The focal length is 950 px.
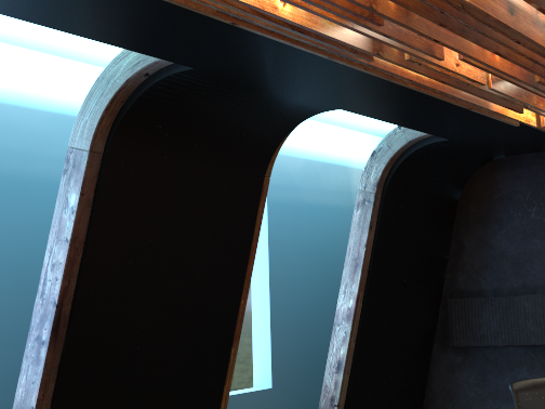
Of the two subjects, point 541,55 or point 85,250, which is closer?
point 541,55

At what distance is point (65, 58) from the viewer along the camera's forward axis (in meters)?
6.89

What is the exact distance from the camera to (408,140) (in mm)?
7931

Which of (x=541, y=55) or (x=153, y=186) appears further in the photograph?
(x=153, y=186)

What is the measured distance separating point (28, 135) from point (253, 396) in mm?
3181

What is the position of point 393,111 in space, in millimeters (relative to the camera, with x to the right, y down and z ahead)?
(838, -639, 6545)

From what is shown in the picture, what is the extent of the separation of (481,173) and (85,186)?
16.3ft

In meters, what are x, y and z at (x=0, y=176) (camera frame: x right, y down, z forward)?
(-1.78, -0.19, 6.37)

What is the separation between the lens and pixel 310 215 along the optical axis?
30.9 feet

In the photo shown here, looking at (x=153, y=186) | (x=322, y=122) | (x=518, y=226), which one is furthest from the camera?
(x=322, y=122)

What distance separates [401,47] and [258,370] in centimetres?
495

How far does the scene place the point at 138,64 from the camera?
17.1ft

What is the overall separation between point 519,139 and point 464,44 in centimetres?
370

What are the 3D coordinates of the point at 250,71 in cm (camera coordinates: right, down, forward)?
(-12, -74, 525)

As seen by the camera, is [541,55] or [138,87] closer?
[541,55]

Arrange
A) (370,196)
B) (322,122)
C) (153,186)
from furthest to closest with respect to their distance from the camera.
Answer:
1. (322,122)
2. (370,196)
3. (153,186)

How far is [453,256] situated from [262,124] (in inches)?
148

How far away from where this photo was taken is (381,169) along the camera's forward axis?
318 inches

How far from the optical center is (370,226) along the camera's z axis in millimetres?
8112

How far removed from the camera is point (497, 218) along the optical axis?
30.1 ft

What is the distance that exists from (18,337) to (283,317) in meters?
3.03

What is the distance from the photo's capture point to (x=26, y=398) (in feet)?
18.1

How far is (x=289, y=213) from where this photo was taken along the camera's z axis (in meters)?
9.12
